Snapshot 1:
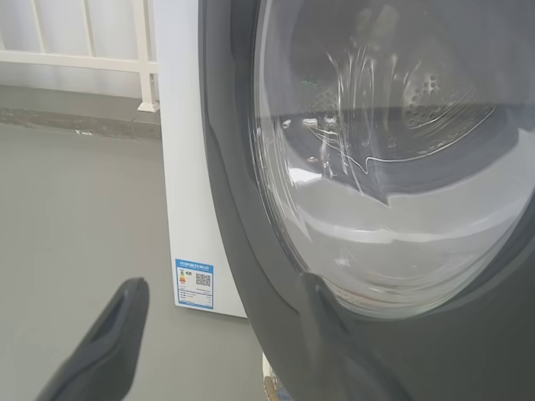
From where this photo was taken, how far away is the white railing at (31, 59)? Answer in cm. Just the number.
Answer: 122.0
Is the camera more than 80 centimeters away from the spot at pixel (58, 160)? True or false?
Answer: true
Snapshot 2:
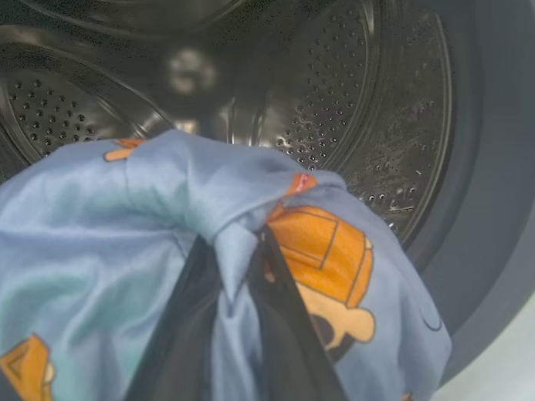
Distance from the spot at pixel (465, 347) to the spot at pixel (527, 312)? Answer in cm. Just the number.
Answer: 3.2
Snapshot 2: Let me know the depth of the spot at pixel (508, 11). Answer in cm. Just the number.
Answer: 10.9
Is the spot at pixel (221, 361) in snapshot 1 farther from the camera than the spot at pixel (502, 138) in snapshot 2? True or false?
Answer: true
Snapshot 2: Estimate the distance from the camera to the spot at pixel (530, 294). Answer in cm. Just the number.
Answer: 17.7
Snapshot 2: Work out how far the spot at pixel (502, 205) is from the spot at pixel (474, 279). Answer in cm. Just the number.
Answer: 3.7
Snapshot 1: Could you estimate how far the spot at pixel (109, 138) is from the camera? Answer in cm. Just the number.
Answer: 123.3
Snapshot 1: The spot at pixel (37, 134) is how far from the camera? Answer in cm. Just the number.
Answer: 119.8
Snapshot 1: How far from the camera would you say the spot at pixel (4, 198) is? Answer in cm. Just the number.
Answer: 88.0
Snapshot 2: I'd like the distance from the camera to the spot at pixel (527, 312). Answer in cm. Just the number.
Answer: 18.4
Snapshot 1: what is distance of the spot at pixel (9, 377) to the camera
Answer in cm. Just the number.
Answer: 50.6
